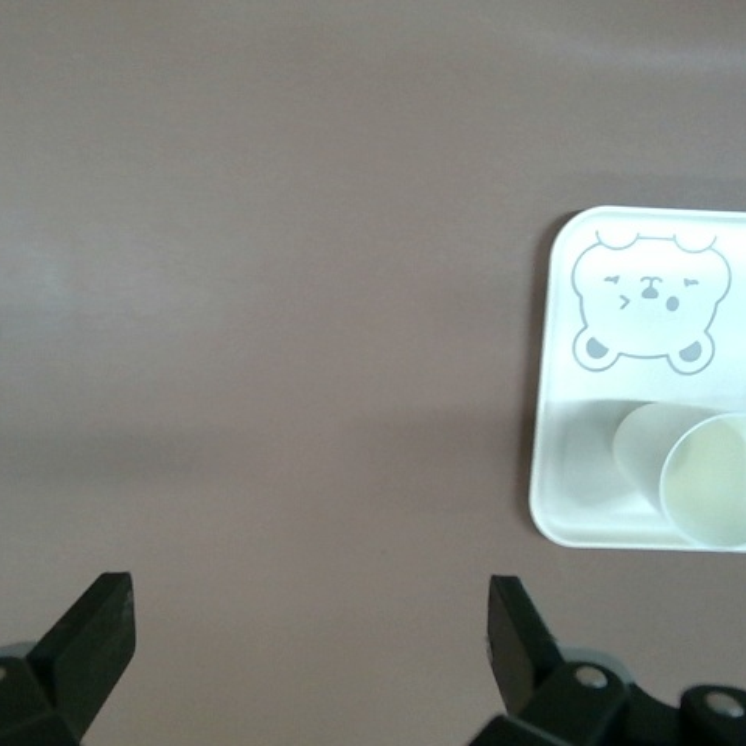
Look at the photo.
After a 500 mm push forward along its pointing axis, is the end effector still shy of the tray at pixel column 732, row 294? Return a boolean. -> False
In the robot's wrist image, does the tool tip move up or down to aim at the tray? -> Up
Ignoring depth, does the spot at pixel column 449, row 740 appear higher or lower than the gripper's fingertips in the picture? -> Lower
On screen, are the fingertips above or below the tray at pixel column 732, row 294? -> Below
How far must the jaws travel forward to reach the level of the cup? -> 203 mm
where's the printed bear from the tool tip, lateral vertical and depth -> 203 mm right / 99 mm up / 231 mm forward
